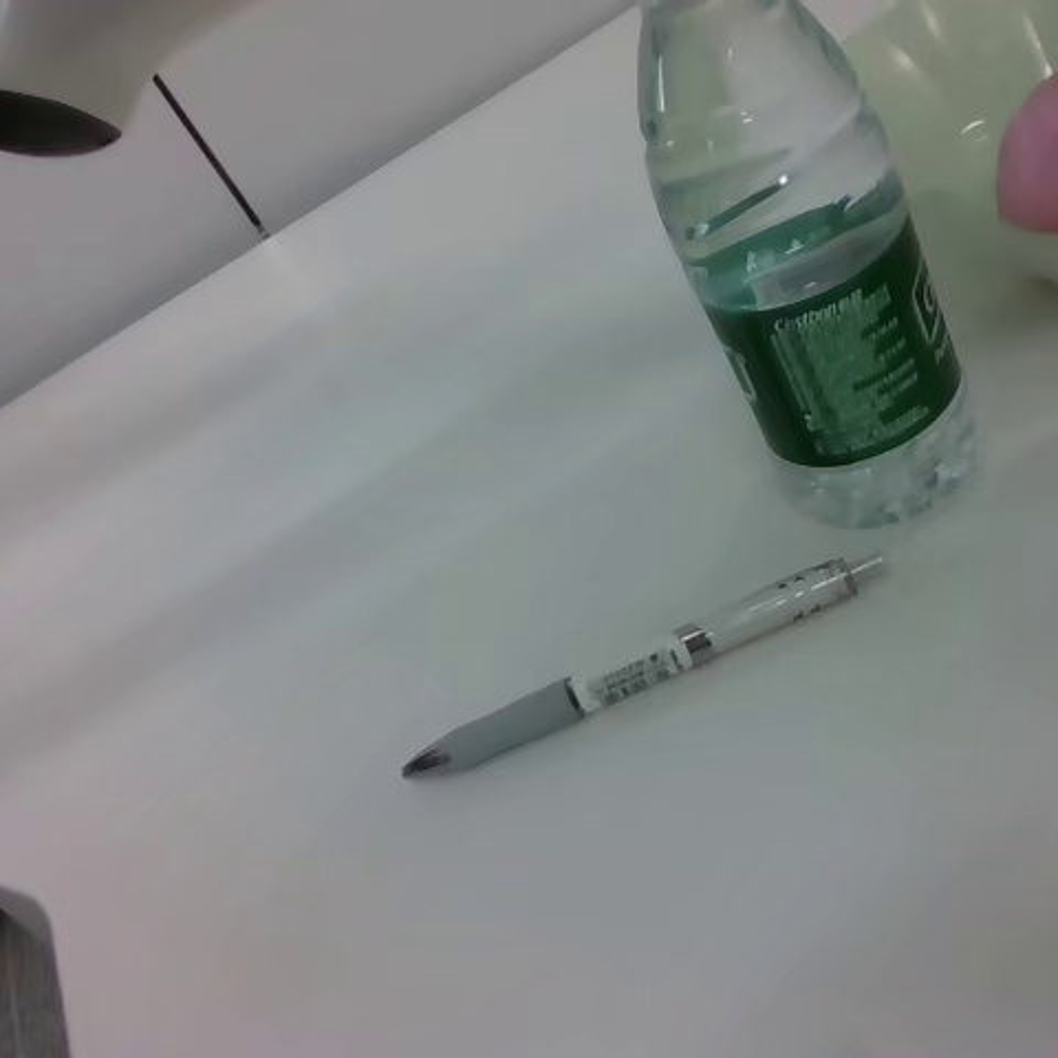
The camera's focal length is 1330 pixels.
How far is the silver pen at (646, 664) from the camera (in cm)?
37.6
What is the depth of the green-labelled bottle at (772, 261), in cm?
33.4
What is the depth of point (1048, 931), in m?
0.274
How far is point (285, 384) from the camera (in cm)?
62.8
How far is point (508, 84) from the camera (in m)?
0.840
